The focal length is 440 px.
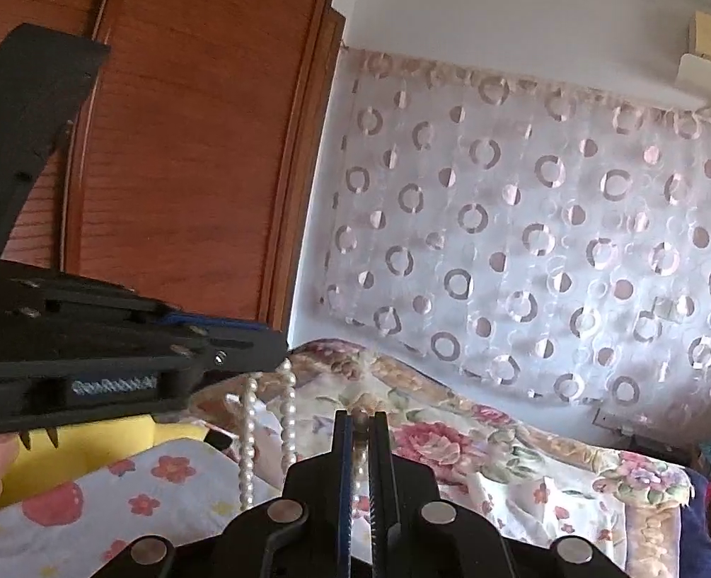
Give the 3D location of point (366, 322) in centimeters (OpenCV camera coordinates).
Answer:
(6.0, 17.8, 231.4)

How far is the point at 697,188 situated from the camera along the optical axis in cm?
145.3

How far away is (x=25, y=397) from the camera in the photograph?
7.6 cm

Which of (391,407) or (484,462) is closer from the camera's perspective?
(484,462)

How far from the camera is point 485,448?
3.711 feet

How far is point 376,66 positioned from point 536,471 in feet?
6.660

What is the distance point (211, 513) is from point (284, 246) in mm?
1082

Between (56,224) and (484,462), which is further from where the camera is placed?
(484,462)

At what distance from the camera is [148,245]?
3.113 ft

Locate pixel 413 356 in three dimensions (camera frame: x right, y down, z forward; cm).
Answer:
(29.8, 34.6, 221.5)

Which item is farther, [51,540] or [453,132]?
[453,132]

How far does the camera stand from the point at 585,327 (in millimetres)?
1792

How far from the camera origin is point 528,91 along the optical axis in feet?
5.845

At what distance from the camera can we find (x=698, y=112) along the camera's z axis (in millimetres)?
1398

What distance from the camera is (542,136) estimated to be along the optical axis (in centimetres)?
178.3

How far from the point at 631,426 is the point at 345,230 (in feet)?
5.785

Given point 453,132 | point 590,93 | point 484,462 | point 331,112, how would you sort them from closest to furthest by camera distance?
point 484,462, point 590,93, point 453,132, point 331,112

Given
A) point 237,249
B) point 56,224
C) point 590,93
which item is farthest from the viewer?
point 590,93

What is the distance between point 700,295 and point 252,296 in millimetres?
1857

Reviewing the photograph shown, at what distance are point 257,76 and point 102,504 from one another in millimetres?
1085

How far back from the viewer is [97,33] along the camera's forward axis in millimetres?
646

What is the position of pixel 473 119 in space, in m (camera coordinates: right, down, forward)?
(0.558, -0.815, 1.924)

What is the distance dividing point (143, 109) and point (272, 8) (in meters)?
0.506
